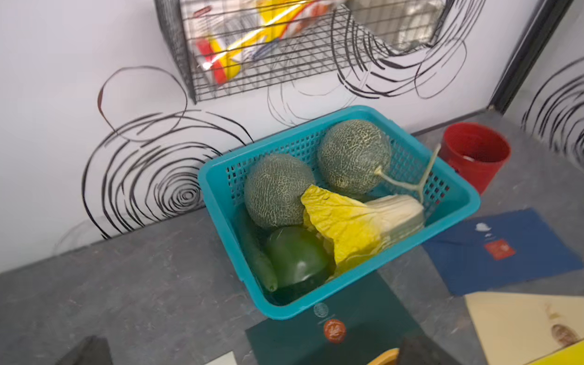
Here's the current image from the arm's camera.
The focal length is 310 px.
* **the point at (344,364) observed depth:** 42.3 centimetres
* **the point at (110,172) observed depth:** 45.1 centimetres
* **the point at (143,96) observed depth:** 40.9 centimetres
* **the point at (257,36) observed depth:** 26.7 centimetres
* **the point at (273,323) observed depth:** 44.6 centimetres
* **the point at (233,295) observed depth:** 46.8 centimetres
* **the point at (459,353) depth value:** 44.6 centimetres
